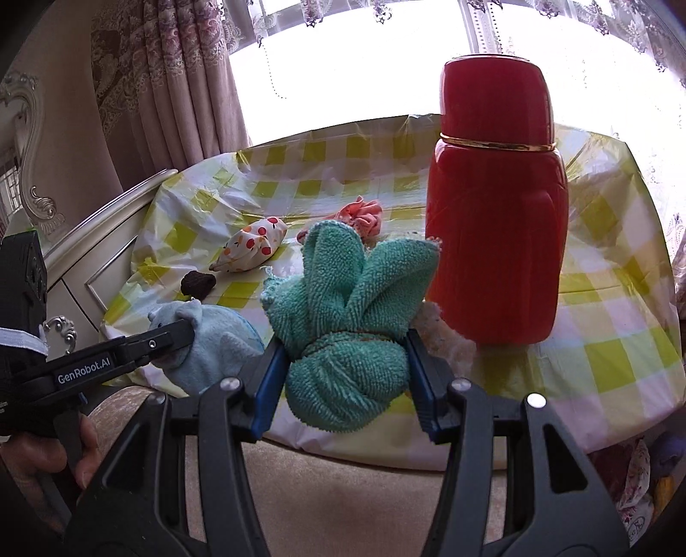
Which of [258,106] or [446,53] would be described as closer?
[446,53]

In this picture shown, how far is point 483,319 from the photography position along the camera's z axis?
0.185 m

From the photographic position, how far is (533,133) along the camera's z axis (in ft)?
0.393

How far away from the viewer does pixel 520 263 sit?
138 mm

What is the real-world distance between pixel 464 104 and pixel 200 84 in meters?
0.645

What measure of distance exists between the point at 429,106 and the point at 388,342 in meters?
0.707

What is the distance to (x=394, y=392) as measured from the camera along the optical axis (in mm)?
91

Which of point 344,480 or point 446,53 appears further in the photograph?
point 446,53

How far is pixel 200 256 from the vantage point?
46.6cm

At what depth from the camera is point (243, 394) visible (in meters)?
0.071

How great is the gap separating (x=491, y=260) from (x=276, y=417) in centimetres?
20.7

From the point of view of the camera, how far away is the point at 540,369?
167 mm

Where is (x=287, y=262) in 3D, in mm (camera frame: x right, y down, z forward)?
(-91, -6, 398)

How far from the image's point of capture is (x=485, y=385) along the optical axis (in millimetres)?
175

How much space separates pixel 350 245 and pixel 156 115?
26.63 inches

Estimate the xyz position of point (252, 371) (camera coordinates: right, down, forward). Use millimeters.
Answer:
(-33, 37, 83)

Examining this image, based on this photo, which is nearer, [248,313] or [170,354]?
[170,354]
